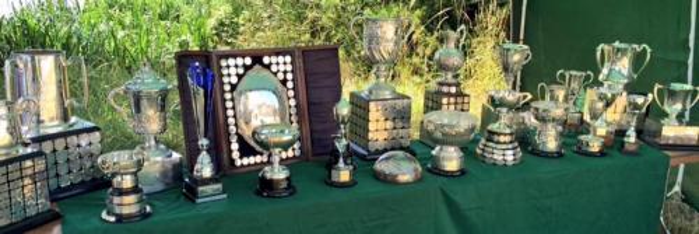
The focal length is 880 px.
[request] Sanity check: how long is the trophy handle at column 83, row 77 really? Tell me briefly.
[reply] close to 0.16m
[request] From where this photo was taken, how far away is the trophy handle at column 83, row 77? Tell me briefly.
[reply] 2.82m.
